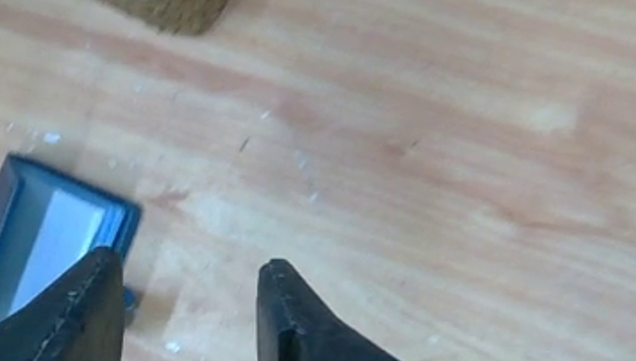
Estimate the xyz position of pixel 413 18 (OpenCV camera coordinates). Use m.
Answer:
(0.042, -0.073, 0.356)

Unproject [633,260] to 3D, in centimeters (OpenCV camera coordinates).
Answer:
(12.7, 3.2, 33.1)

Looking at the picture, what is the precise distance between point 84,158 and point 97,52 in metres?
0.06

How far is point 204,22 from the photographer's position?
1.199ft

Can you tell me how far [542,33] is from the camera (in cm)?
34.5

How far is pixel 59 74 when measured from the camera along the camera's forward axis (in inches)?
15.37

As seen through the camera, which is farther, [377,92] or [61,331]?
[377,92]

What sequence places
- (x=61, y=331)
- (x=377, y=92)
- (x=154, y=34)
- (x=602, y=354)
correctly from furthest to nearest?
(x=154, y=34), (x=377, y=92), (x=602, y=354), (x=61, y=331)

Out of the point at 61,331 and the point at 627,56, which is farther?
the point at 627,56

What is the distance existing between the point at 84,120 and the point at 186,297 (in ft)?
0.35

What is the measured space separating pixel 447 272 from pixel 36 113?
0.731 feet

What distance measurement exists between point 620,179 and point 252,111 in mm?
162

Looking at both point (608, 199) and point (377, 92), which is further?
point (377, 92)

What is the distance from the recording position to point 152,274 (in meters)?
0.37

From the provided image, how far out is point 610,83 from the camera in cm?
33.8

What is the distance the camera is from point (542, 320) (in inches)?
13.19

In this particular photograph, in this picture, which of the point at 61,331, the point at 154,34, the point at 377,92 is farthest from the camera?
the point at 154,34

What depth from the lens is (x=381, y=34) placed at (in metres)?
0.36

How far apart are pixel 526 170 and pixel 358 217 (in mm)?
74

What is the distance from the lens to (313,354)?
0.09 meters

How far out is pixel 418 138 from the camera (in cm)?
35.1

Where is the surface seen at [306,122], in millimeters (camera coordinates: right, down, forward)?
(-7, -27, 362)

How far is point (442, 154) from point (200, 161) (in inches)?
4.46
